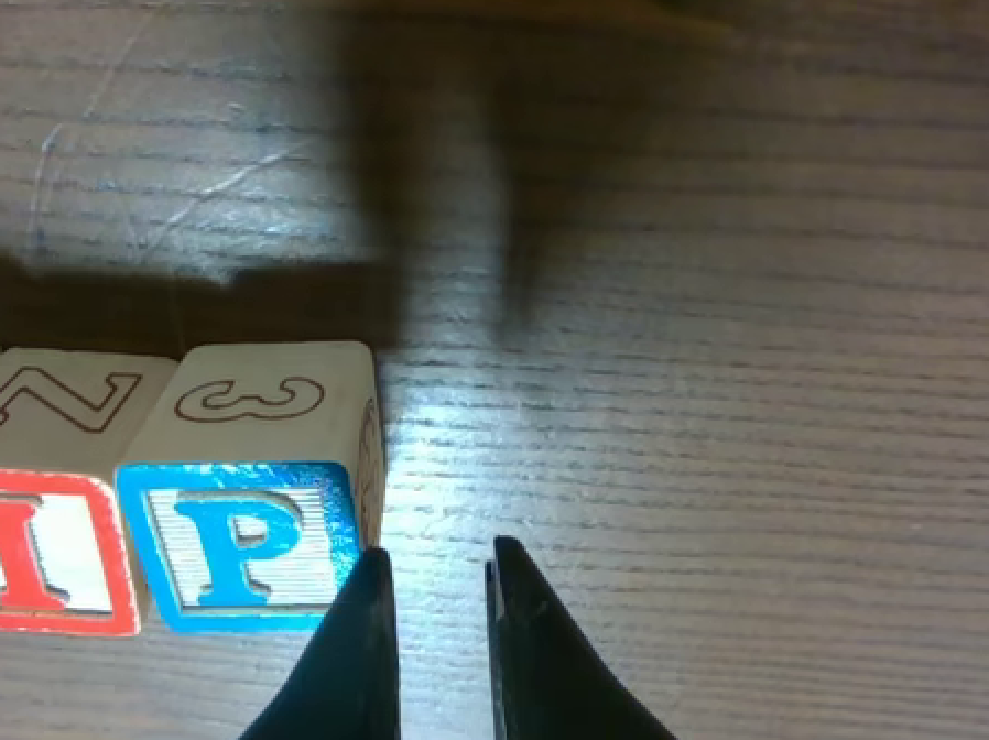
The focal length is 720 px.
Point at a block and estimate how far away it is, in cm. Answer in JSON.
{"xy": [250, 476], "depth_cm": 8.8}
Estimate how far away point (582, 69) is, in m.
0.093
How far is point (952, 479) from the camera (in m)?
0.123
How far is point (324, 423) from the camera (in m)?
0.094
